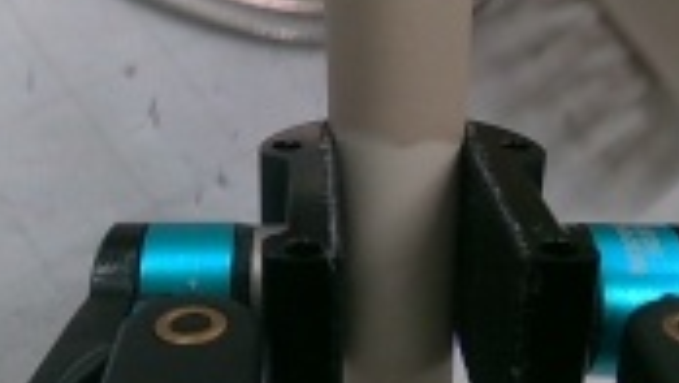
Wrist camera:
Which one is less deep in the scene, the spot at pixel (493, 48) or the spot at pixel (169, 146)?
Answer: spot at pixel (169, 146)
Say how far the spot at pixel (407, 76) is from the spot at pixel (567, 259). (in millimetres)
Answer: 25
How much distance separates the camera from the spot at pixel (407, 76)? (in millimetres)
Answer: 86
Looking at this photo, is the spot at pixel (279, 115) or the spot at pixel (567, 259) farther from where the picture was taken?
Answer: spot at pixel (279, 115)
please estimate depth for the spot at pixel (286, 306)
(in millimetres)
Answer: 78
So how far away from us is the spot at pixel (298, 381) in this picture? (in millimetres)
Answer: 79
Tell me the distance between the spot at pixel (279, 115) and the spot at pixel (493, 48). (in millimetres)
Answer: 58
